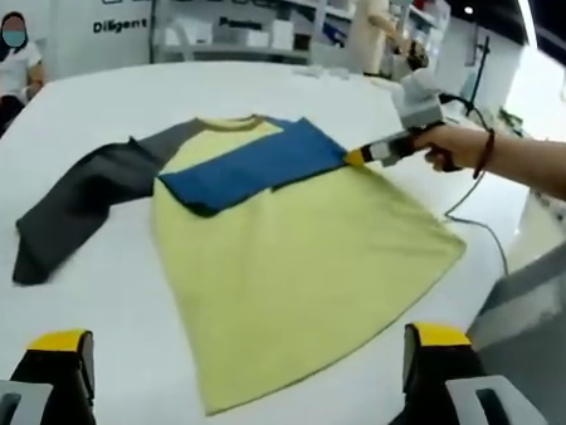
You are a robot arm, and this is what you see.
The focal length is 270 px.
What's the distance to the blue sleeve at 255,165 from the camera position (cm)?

About 35.4 cm from the camera.

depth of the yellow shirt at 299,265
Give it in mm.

It's roughly 244 mm from the lens.

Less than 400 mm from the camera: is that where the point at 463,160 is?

Yes.

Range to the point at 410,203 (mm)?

The point at 410,203 sits about 375 mm away.

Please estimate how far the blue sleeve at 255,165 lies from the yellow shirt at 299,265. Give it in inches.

They're about 6.5 in apart.

